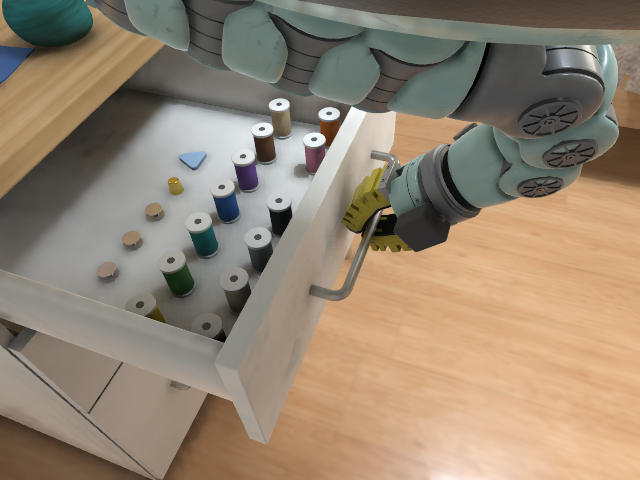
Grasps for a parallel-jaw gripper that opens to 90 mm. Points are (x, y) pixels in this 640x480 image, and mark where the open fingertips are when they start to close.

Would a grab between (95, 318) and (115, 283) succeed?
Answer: No

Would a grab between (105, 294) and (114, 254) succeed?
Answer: Yes

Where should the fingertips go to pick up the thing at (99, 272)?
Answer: [[90, 284], [127, 263]]

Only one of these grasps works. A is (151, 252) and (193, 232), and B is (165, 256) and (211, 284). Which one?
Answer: B

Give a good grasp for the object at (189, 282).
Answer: [[156, 289], [201, 269]]

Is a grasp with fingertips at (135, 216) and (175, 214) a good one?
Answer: Yes

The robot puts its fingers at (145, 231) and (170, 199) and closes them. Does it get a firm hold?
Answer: Yes

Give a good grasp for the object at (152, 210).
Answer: [[138, 220], [171, 208]]

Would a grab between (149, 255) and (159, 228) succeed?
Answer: No

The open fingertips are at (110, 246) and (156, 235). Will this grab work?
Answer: Yes

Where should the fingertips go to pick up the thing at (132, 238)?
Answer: [[116, 250], [150, 234]]

